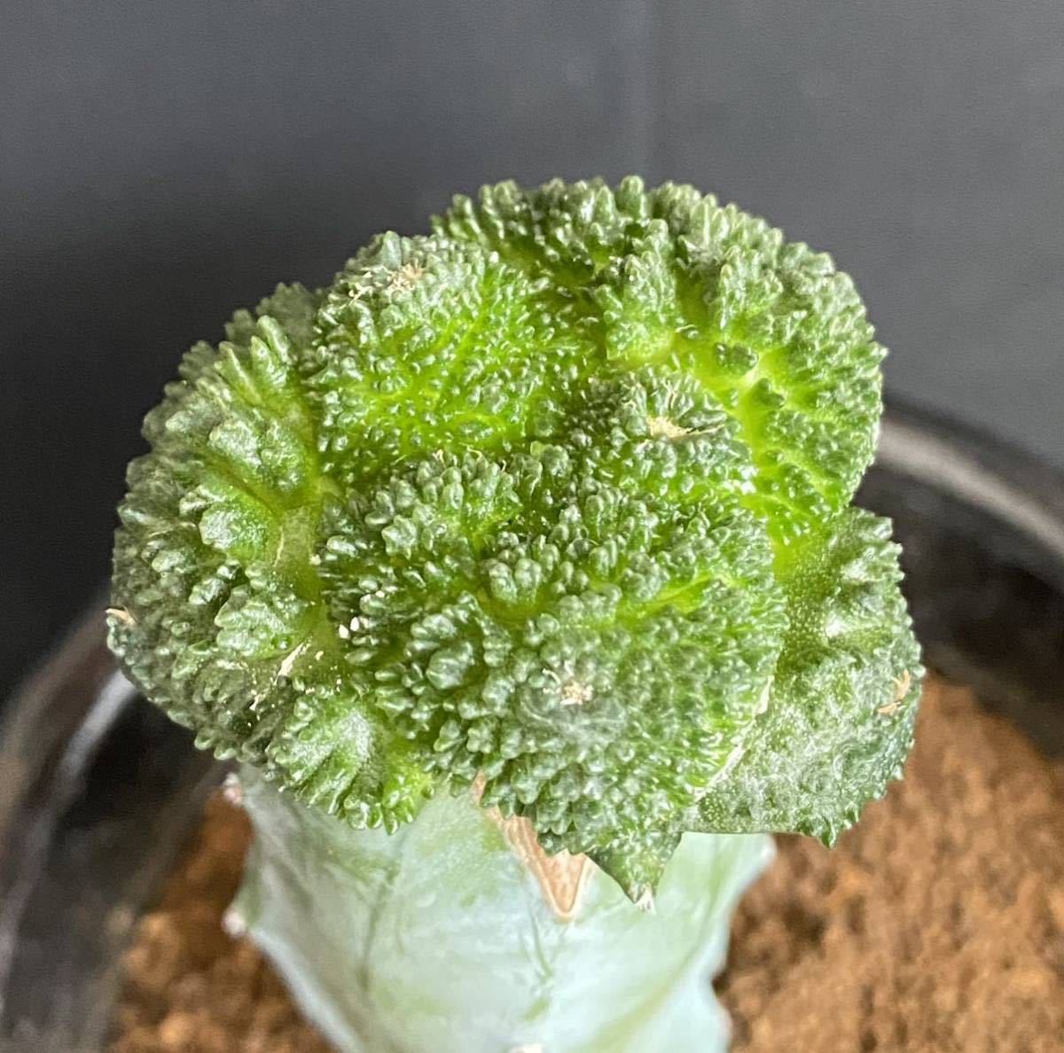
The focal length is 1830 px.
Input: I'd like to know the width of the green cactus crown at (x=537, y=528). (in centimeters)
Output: Around 4.7 centimetres.
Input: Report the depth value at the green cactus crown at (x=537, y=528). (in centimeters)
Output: Around 10.9 centimetres.
